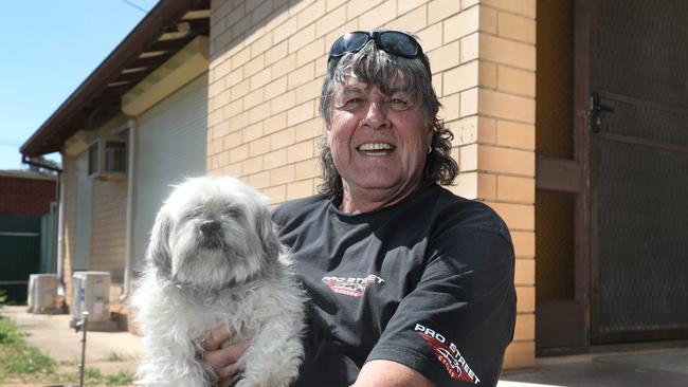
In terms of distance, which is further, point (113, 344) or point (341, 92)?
point (113, 344)

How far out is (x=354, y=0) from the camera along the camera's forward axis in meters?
5.30

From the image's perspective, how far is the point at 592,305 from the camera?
15.5ft

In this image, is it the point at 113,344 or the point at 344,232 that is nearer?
the point at 344,232

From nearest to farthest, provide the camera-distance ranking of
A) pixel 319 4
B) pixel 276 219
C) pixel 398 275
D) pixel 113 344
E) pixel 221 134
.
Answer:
pixel 398 275 → pixel 276 219 → pixel 319 4 → pixel 221 134 → pixel 113 344

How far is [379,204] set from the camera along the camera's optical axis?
2.46 metres

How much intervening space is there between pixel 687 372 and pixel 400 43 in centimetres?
303

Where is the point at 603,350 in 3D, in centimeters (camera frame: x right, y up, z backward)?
(183, -111, -477)

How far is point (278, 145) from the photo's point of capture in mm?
6340

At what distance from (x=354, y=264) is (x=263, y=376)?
1.58 ft

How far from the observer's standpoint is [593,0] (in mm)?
4867

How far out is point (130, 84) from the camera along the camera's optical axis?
12.1m

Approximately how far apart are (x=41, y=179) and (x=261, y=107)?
74.8 feet

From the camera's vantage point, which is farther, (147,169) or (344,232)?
(147,169)

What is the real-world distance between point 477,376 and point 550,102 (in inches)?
136

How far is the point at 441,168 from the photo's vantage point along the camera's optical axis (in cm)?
257

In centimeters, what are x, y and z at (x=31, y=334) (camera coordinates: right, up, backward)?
(-536, -242, -1159)

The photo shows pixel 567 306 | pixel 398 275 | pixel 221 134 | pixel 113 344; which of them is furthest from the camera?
pixel 113 344

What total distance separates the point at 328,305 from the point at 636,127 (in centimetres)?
376

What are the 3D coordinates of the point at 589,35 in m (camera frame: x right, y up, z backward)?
(1.74, 1.13, -4.81)

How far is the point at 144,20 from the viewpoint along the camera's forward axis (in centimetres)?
917

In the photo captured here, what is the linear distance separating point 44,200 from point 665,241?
84.7ft

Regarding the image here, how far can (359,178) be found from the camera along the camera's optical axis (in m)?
2.44
